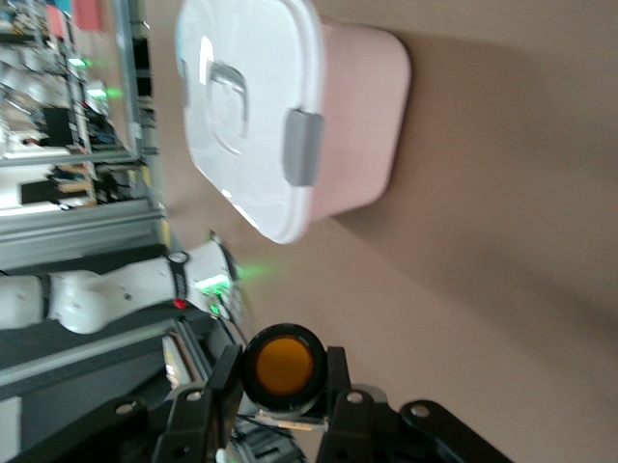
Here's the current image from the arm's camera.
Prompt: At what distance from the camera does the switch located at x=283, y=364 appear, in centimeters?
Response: 14.1

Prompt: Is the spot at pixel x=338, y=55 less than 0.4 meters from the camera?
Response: yes

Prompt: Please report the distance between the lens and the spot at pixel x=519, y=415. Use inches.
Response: 14.2

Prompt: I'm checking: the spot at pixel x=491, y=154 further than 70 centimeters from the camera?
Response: no

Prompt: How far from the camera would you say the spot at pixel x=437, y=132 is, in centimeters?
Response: 37.9

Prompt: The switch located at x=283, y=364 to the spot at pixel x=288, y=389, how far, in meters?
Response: 0.009

